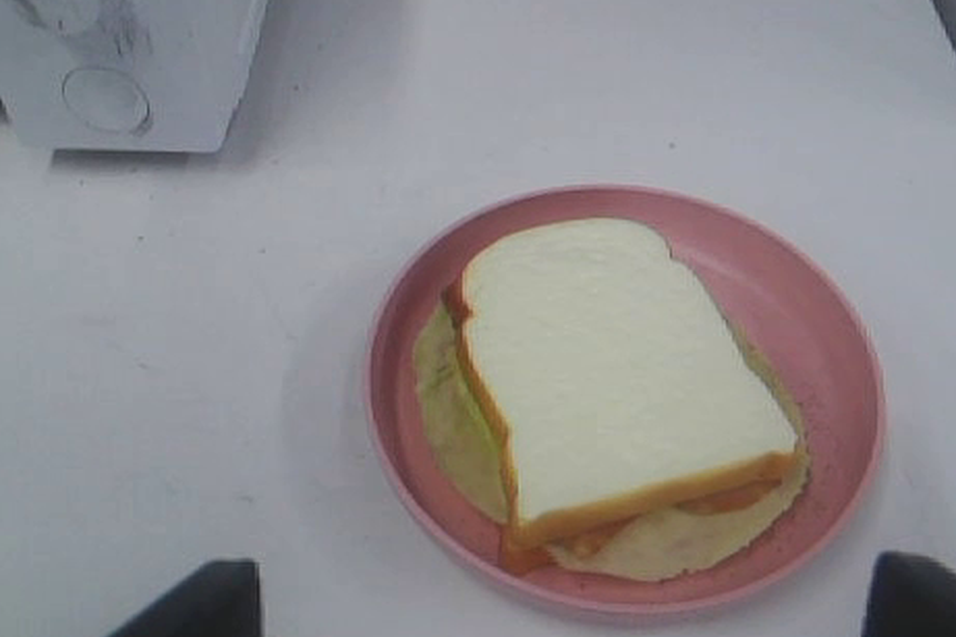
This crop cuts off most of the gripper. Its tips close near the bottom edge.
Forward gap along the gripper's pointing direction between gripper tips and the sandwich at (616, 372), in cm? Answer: 25.6 centimetres or so.
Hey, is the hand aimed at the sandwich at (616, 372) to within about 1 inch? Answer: no
